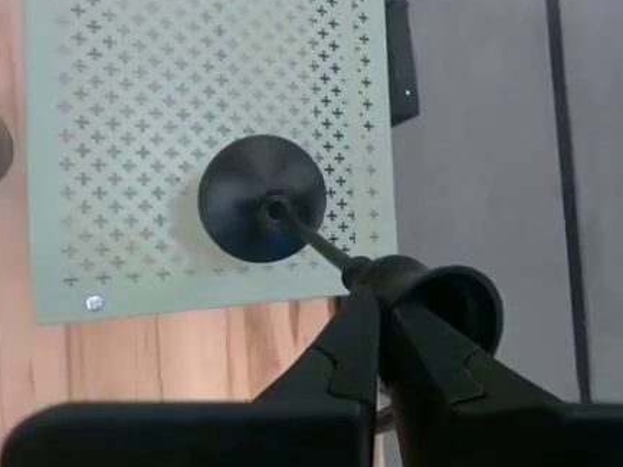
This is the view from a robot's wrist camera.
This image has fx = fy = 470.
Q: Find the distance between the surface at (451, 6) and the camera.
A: 154.5cm
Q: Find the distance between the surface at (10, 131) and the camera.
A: 38.9cm
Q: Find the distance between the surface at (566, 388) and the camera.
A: 163.2cm
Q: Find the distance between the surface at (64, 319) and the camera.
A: 26.3cm
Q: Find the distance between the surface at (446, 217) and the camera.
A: 148.6cm
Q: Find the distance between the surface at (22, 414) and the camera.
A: 38.3cm
